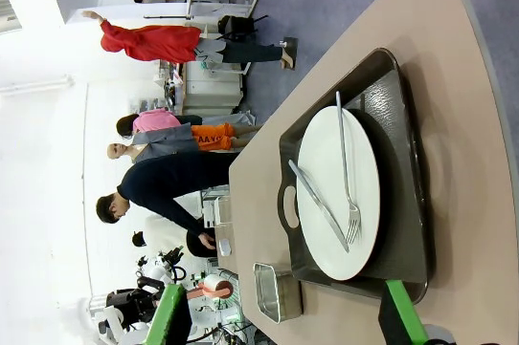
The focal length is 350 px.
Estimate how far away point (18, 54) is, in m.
3.60
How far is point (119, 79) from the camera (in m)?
4.99
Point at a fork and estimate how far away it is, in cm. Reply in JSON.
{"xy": [354, 213], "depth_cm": 47.0}
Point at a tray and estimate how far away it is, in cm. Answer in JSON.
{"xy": [373, 89], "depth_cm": 42.6}
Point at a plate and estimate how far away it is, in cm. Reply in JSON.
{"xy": [321, 146], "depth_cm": 54.4}
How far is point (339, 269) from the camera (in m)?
0.51
